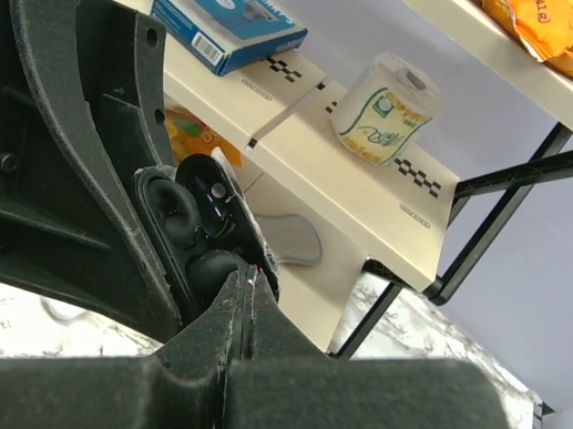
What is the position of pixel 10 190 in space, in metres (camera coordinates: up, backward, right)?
(0.008, -0.145, -0.096)

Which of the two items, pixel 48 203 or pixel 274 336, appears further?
pixel 48 203

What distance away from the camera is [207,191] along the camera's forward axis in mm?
159

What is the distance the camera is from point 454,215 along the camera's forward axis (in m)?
0.610

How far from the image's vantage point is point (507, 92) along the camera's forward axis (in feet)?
1.990

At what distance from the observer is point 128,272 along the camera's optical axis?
14.1cm

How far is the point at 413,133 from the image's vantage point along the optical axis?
1.671 feet

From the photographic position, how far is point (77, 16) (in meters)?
0.153

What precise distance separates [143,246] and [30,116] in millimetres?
57

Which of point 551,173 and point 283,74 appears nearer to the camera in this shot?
point 551,173

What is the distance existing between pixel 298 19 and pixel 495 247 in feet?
1.570

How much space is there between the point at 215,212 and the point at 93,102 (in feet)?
0.227

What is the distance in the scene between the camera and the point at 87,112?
14.0 cm

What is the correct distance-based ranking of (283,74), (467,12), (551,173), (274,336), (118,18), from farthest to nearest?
1. (283,74)
2. (551,173)
3. (467,12)
4. (118,18)
5. (274,336)

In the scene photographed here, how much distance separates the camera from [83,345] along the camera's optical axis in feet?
1.510

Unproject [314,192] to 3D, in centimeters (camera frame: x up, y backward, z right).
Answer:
(2.2, -44.5, 2.8)

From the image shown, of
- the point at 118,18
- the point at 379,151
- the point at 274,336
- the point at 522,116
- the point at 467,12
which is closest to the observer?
the point at 274,336

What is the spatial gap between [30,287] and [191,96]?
1.101 feet

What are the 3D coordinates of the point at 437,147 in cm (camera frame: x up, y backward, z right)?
(10.0, -67.0, 22.7)

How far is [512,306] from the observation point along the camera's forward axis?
742mm

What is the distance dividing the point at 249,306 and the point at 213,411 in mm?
58
